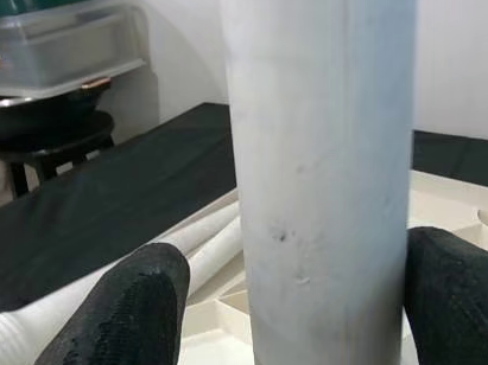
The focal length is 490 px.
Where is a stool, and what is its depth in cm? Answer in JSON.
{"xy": [45, 152], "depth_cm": 92.9}
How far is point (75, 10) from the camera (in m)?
0.881
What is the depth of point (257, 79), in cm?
7.6
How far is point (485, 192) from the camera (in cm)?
52.7
